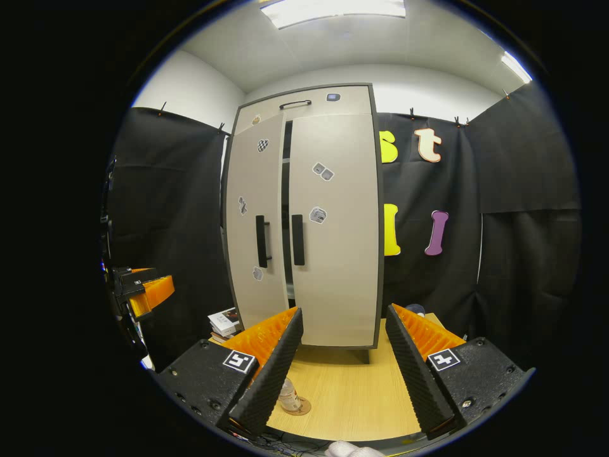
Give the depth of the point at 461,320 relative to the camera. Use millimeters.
Approx. 762 millimeters
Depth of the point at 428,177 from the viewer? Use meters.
Approx. 0.852 meters
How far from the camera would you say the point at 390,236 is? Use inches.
Approx. 36.2 inches
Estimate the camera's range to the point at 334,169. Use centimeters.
Approx. 45.3 centimeters
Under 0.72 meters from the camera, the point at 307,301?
Yes
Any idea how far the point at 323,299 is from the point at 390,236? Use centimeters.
Approx. 61.4 centimeters
